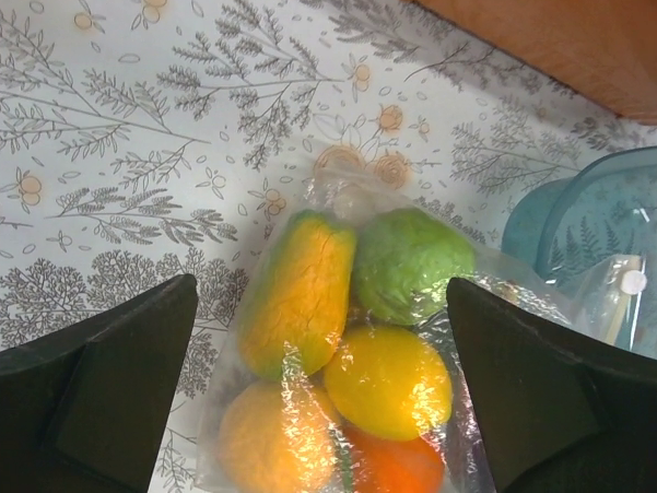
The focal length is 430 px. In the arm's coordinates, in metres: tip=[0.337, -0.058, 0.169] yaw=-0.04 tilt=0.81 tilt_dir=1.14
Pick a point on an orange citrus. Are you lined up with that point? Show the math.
Orange citrus: pixel (388, 466)
Where the gripper would land if lowered vertically: (238, 230)
Gap right in the picture ≈ 0.077 m
Gap up in the picture ≈ -0.145 m
Picture right, in the arm's axes = (cos(yaw), sin(yaw)) = (cos(-0.04), sin(-0.04)) = (0.999, -0.040)
Picture up, in the arm's axes = (-sin(yaw), cos(yaw)) = (0.040, 0.999)
Move = gap right × picture right + gap up × picture up = 0.077 × (0.999, -0.040) + (-0.145) × (0.040, 0.999) = (0.071, -0.148) m
New position = tip + move = (0.337, -0.058) + (0.071, -0.148) = (0.408, -0.206) m
Distance to move = √(0.071² + (-0.148)²) = 0.164 m
Lined up (within 0.02 m)? 0.164 ≥ 0.02, so no
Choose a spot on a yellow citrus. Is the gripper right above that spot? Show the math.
Yellow citrus: pixel (385, 378)
Where the gripper would land if lowered vertically: (238, 230)
Gap right in the picture ≈ 0.064 m
Gap up in the picture ≈ -0.075 m
Picture right, in the arm's axes = (cos(yaw), sin(yaw)) = (cos(-0.04), sin(-0.04)) = (0.999, -0.040)
Picture up, in the arm's axes = (-sin(yaw), cos(yaw)) = (0.040, 0.999)
Move = gap right × picture right + gap up × picture up = 0.064 × (0.999, -0.040) + (-0.075) × (0.040, 0.999) = (0.061, -0.077) m
New position = tip + move = (0.337, -0.058) + (0.061, -0.077) = (0.398, -0.135) m
Distance to move = √(0.061² + (-0.077)²) = 0.098 m
Lined up (within 0.02 m)? 0.098 ≥ 0.02, so no
